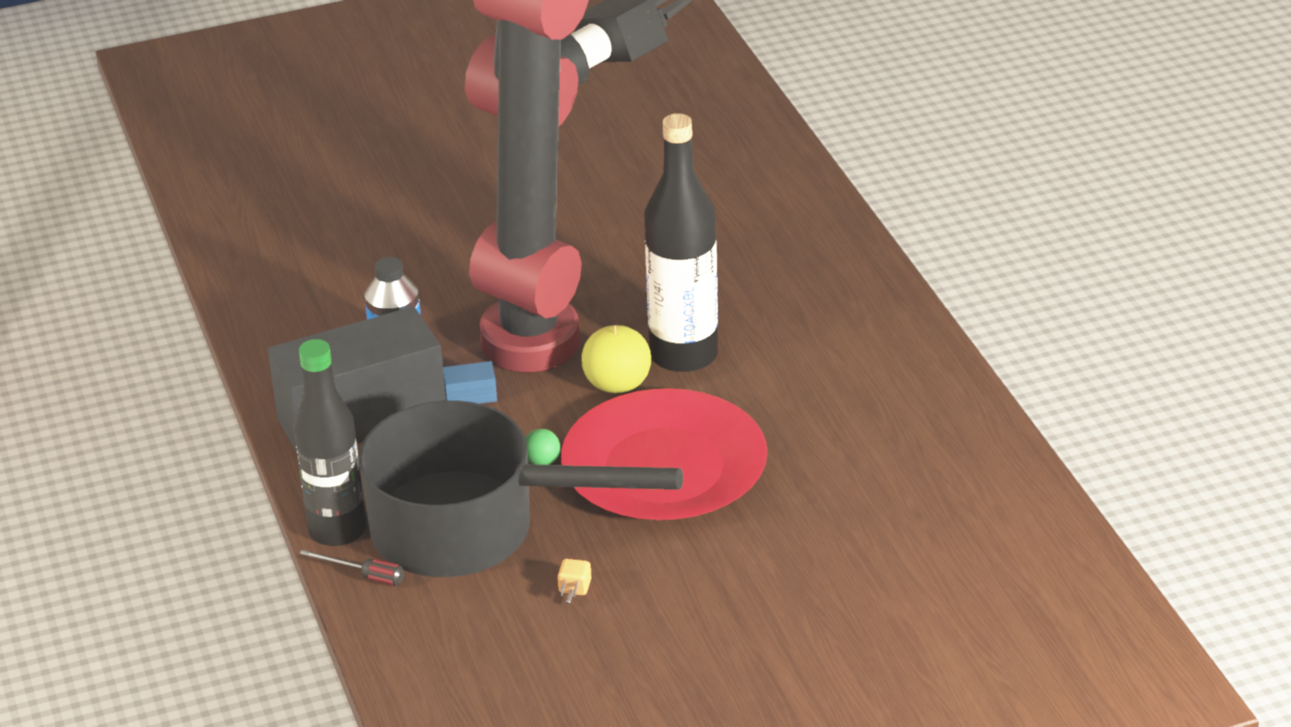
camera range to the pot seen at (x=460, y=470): 2.99 metres.
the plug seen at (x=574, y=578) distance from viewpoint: 2.83 metres.
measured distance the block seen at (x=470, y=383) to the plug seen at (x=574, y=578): 0.33 metres.
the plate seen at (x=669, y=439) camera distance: 3.03 metres.
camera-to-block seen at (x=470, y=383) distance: 3.07 metres.
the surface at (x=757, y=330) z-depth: 3.18 metres.
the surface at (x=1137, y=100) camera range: 5.01 metres.
